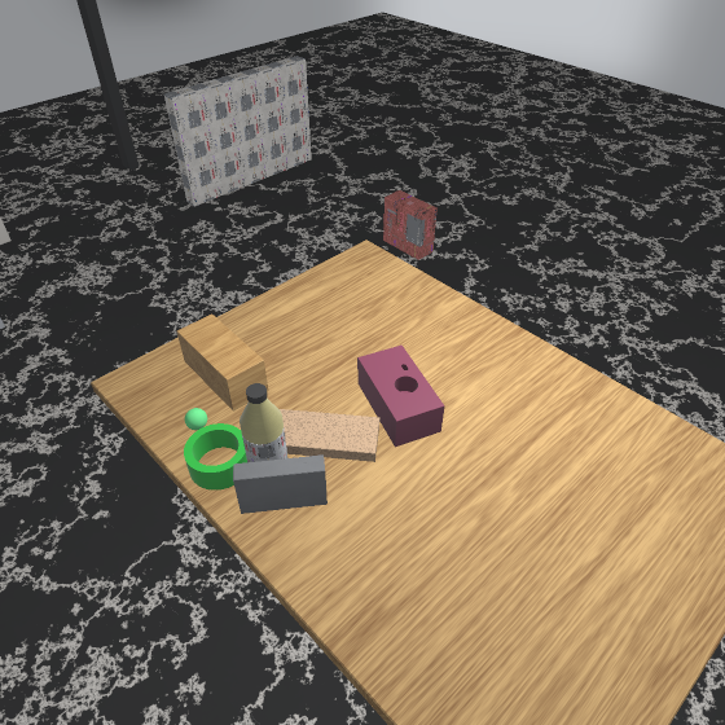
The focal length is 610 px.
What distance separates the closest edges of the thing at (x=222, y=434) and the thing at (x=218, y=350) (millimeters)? 71
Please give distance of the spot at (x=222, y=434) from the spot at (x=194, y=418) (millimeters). 65
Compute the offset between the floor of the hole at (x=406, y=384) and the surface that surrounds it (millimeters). 39
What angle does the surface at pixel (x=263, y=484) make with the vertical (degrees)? 0
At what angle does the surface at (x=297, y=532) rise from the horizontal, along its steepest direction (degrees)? 0
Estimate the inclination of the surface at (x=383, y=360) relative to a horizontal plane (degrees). 0
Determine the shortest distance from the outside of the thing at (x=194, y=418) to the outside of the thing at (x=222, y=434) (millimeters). 30
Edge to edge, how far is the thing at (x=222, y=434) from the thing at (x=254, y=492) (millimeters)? 29
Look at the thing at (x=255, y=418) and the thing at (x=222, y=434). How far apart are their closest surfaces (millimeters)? 7
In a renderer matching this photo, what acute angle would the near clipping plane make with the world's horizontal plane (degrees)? 47
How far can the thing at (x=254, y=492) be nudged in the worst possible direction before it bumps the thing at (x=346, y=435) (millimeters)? 63
